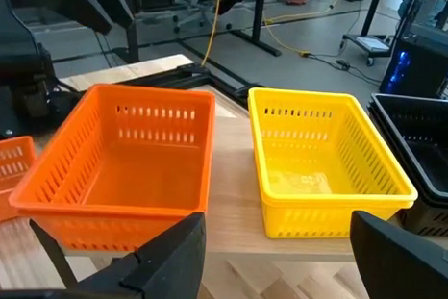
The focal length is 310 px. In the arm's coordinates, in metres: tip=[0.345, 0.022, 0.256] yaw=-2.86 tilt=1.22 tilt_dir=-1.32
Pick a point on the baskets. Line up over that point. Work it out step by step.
Baskets: at (122, 161)
Where the gripper would land: below the image
Gap right in the image ≈ -0.128 m
Gap up in the image ≈ 0.161 m
Image right, in the arm's axes = (cos(yaw), sin(yaw)) = (cos(-2.86), sin(-2.86)) = (-0.961, -0.278)
Image up, in the arm's axes = (-sin(yaw), cos(yaw)) = (0.278, -0.961)
Move = gap right × image right + gap up × image up = -0.128 × (-0.961, -0.278) + 0.161 × (0.278, -0.961) = (0.168, -0.119) m
New position = tip + move = (0.345, 0.022) + (0.168, -0.119) = (0.513, -0.097) m
Length of the move = √(0.168² + (-0.119)²) = 0.206 m
Lined up to begin with (within 0.02 m)? 0.206 ≥ 0.02, so no
